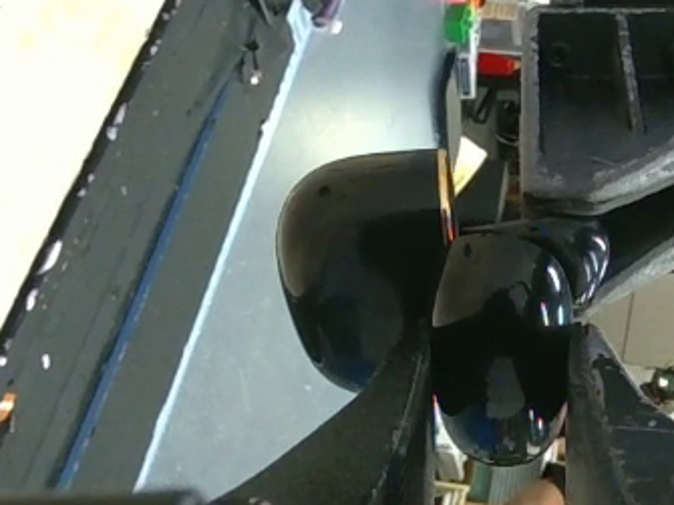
Of the pair point <9, 244> and point <204, 91>, the one farther out is point <204, 91>.
When point <328, 61> and point <328, 270> are compared by camera distance, the farther is point <328, 61>.
Of point <226, 353> and point <288, 437>, the more distant from the viewpoint is point <288, 437>.
